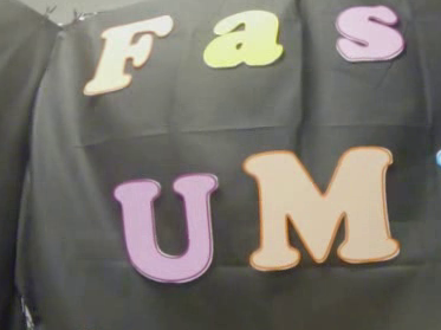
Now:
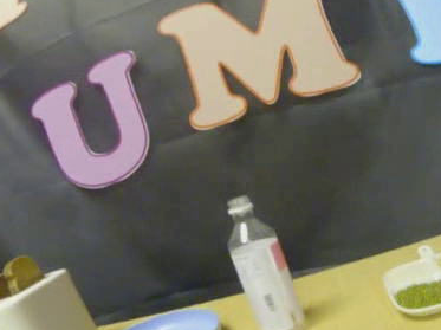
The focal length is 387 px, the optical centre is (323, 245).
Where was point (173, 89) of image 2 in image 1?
[243, 224]
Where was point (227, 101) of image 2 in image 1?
[285, 251]
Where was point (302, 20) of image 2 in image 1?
[364, 191]
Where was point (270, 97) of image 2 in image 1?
[320, 257]
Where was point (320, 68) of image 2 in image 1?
[368, 240]
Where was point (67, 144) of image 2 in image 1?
[139, 235]
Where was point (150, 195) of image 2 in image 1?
[198, 300]
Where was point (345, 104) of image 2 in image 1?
[379, 274]
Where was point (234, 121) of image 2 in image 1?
[286, 269]
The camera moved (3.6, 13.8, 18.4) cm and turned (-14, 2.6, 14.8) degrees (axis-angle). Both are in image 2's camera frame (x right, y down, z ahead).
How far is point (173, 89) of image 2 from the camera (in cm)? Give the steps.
Match in image 1: (243, 224)
Lens distortion: too large to triangulate
Depth ≈ 68.0 cm
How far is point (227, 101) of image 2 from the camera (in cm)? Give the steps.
Match in image 1: (285, 251)
Lens distortion: too large to triangulate
Depth ≈ 69.4 cm
